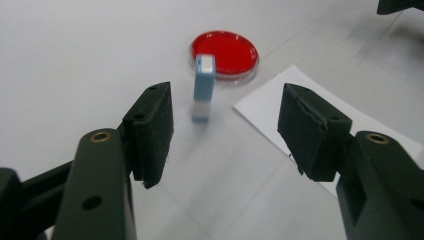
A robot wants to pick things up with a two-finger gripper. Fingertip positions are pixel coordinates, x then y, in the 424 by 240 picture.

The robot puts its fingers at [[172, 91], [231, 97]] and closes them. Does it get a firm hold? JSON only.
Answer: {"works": true}

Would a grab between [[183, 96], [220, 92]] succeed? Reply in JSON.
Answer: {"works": true}

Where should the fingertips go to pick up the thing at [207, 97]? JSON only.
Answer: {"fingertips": [[180, 90], [224, 93]]}

